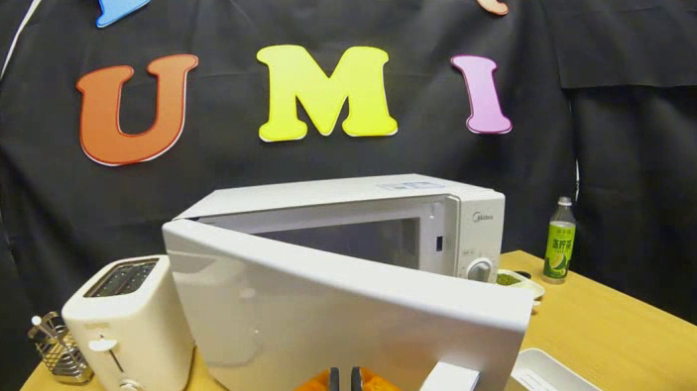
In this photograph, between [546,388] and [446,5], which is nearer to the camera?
[546,388]

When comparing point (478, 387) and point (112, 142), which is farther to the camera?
point (112, 142)

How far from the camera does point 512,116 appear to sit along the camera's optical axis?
84.6 centimetres

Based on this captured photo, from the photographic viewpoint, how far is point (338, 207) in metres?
0.339

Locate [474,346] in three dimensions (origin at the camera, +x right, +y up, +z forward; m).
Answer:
(0.052, -0.069, 0.108)

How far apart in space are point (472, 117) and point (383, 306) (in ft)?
2.759

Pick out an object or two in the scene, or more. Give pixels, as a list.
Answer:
- smooth wood-grain table (616,351)

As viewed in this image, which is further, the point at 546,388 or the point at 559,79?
the point at 559,79

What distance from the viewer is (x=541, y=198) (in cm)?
89.6

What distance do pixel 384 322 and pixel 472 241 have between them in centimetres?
26.4

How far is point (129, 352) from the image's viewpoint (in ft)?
0.778

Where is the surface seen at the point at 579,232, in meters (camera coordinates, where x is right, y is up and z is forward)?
(0.777, -0.111, 0.856)

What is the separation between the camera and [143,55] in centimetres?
56.4

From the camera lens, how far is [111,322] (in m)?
0.230

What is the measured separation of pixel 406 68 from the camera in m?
0.801

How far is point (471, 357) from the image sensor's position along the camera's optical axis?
109 millimetres

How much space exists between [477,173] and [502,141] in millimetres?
147

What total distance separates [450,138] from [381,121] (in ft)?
0.665
